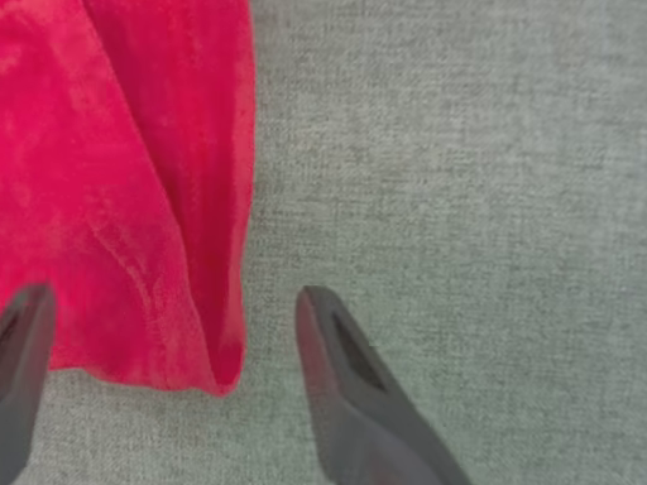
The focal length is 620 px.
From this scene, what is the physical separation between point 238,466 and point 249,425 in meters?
0.010

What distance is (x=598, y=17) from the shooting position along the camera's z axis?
0.450 ft

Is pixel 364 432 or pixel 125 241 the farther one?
pixel 125 241

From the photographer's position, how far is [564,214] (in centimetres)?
14.1

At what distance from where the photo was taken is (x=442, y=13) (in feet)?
0.440

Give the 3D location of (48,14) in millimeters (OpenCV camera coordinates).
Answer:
(-51, -43, 107)

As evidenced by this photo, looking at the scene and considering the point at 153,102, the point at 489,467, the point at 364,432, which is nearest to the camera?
the point at 364,432

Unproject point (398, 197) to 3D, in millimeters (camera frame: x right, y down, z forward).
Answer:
(15, -10, 137)

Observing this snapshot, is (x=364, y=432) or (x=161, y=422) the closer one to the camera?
(x=364, y=432)

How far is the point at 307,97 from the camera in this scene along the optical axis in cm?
13.3

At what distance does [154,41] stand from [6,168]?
40 mm

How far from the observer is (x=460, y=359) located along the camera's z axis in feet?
0.469

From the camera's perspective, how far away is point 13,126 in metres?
0.115

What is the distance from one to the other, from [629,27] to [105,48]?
105 millimetres

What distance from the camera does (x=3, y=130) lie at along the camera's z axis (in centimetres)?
11.5

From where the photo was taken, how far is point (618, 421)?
147mm

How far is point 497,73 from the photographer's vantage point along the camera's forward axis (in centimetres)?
13.6

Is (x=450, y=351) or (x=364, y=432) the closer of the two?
(x=364, y=432)

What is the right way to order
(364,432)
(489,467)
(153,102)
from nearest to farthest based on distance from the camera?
(364,432) → (153,102) → (489,467)

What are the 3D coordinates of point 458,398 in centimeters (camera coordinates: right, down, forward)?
(2.7, 3.2, 14.4)

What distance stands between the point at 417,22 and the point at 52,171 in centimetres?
8.1

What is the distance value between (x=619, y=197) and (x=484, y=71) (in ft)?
0.120
